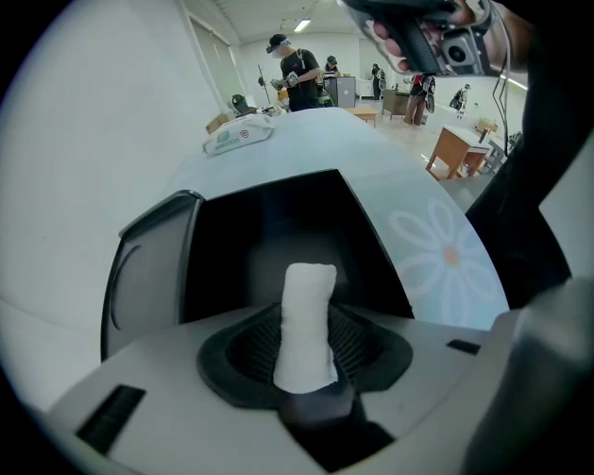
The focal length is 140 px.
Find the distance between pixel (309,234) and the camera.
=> 6.0in
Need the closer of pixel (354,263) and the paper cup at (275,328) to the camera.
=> I'd need a view that shows the paper cup, and this one doesn't.
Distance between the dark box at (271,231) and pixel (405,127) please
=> 139.0in
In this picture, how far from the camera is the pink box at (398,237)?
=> I don't see the pink box anywhere in the frame.
